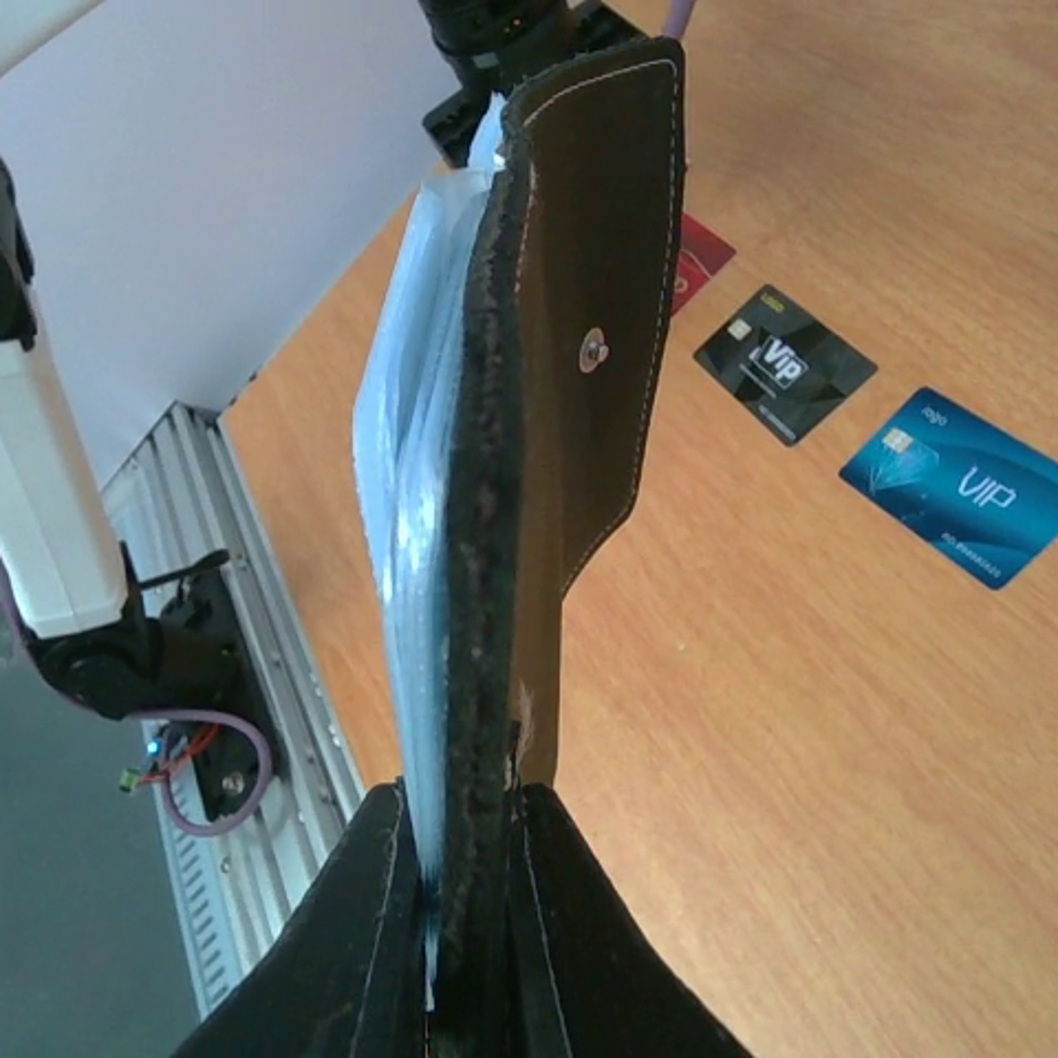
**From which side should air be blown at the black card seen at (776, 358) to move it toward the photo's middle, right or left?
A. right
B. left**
A

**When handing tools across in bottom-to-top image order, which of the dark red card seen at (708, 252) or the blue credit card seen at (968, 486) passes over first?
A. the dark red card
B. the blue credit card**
B

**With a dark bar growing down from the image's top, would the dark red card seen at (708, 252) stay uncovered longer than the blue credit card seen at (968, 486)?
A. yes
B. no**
B

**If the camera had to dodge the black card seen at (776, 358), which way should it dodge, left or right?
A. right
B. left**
B

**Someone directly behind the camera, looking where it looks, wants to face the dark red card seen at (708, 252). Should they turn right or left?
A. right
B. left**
A

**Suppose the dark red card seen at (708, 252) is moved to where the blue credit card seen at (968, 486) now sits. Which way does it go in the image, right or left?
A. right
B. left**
A

